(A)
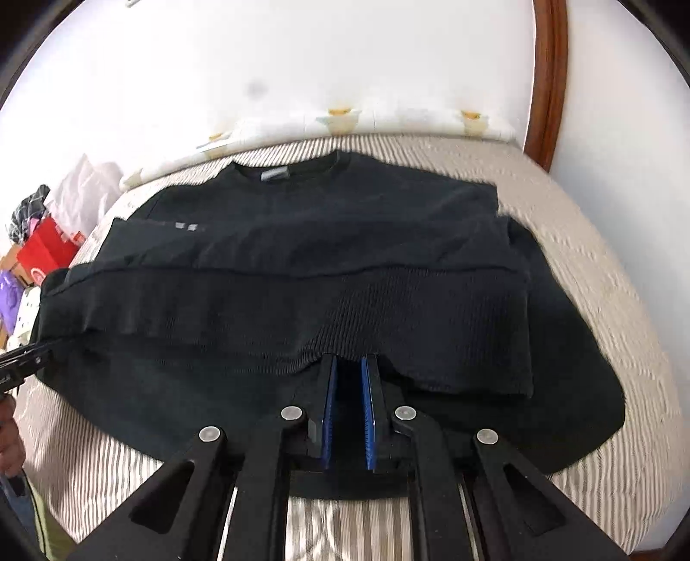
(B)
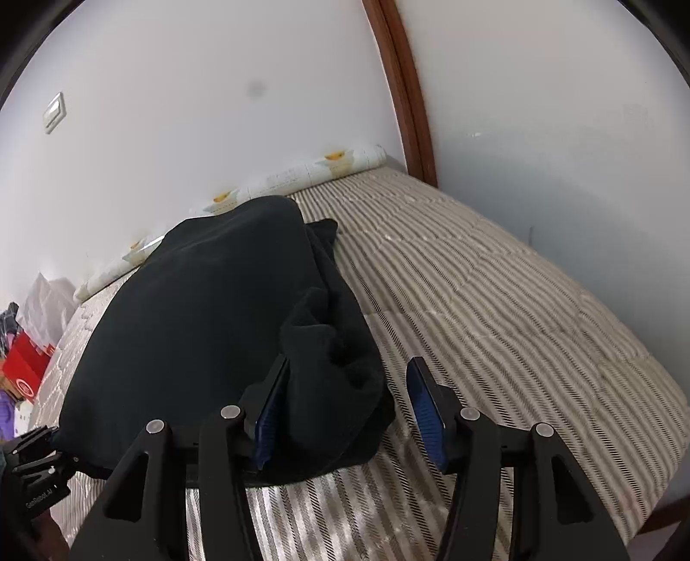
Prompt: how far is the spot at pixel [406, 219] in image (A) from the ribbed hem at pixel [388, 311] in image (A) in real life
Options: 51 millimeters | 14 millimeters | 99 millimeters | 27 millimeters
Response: 99 millimeters

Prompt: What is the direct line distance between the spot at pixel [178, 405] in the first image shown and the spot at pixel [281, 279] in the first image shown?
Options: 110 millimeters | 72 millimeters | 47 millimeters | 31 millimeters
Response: 110 millimeters

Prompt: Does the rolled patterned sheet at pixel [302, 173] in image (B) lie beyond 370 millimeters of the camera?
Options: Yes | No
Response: Yes

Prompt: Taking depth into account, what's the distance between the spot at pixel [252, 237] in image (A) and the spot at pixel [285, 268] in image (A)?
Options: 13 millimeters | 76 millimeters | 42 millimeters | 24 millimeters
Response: 42 millimeters

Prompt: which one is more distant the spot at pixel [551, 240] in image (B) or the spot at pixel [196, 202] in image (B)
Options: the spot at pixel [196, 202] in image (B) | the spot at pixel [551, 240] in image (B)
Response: the spot at pixel [196, 202] in image (B)

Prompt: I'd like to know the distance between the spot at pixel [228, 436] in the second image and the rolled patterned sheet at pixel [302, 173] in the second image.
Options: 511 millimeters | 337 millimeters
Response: 511 millimeters

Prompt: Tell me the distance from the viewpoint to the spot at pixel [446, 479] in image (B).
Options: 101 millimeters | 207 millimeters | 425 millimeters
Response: 101 millimeters

